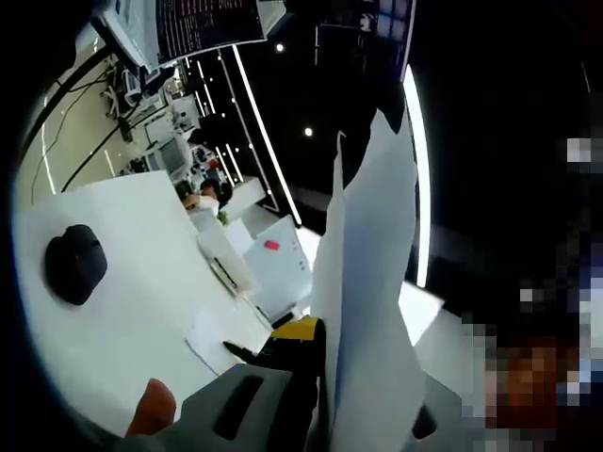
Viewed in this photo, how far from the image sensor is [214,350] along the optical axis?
295mm

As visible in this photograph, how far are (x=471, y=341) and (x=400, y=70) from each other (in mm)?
3182

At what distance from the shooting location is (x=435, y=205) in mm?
2185

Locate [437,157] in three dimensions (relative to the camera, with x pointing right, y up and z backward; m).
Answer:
(1.335, 0.777, -1.848)

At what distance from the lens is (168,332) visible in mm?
192

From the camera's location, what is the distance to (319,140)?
3190 millimetres

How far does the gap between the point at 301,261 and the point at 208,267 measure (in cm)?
103.5

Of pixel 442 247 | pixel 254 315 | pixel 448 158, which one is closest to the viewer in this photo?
pixel 254 315

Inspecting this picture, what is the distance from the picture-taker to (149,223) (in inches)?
13.38

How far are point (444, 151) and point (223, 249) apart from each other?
87.75 inches

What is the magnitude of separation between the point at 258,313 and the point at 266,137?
3.739m

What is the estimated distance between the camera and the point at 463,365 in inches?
63.89

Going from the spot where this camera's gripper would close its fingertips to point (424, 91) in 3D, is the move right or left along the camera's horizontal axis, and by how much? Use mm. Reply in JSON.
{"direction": "right", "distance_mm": 1104}

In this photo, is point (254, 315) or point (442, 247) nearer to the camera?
point (254, 315)

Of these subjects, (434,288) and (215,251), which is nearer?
(215,251)

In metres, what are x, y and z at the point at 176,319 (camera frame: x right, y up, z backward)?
(-0.236, -0.154, -0.242)

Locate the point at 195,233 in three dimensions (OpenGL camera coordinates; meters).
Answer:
(-0.655, -0.032, -0.918)

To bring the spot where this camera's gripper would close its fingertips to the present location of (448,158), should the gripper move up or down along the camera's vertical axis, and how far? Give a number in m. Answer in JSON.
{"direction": "up", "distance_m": 0.803}

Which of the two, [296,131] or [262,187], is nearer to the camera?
[296,131]

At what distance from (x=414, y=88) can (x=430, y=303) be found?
2932 millimetres

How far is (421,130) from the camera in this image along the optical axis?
144.9cm

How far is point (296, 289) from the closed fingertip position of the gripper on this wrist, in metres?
1.803

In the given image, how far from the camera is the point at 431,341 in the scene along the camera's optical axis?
2149 mm

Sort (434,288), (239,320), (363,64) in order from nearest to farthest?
(363,64)
(239,320)
(434,288)

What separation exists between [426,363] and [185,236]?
2.953 meters

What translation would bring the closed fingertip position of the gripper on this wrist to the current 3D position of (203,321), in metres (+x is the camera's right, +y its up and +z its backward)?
(-0.252, -0.158, -0.225)

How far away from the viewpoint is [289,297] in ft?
5.928
